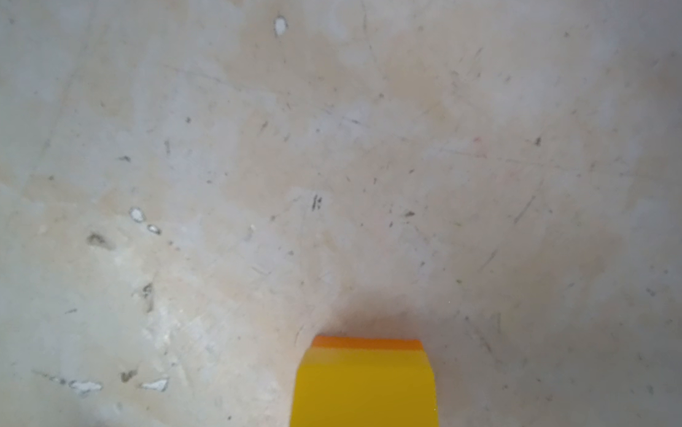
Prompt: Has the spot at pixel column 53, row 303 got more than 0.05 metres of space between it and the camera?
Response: yes

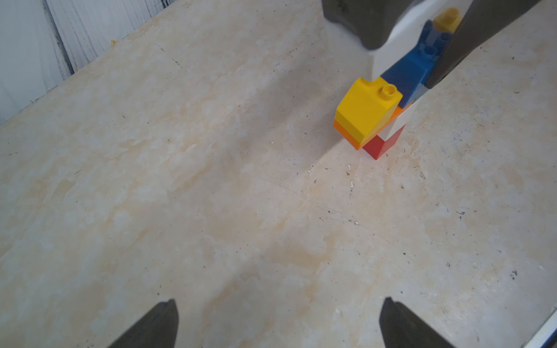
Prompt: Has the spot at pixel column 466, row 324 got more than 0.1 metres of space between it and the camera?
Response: yes

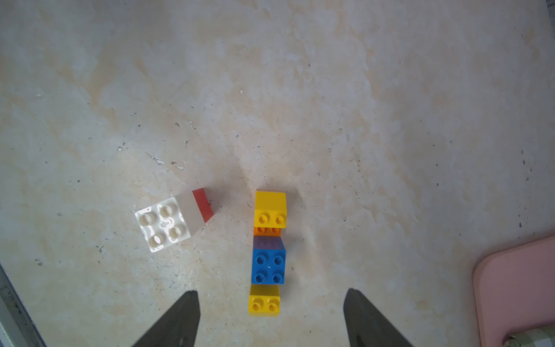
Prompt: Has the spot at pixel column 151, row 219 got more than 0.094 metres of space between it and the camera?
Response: yes

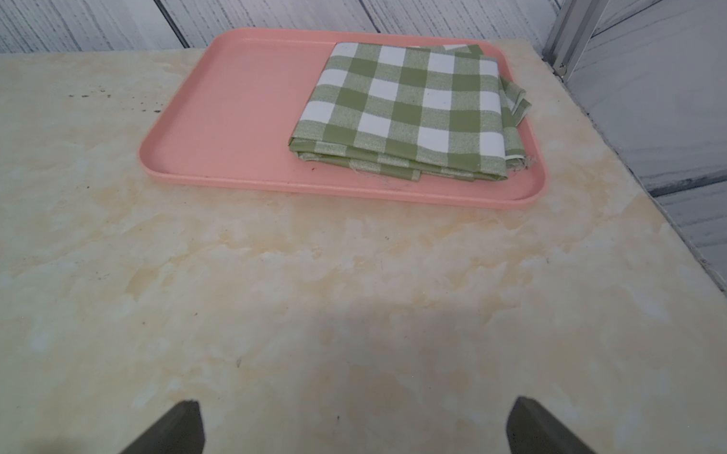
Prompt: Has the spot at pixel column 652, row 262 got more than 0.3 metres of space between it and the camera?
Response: no

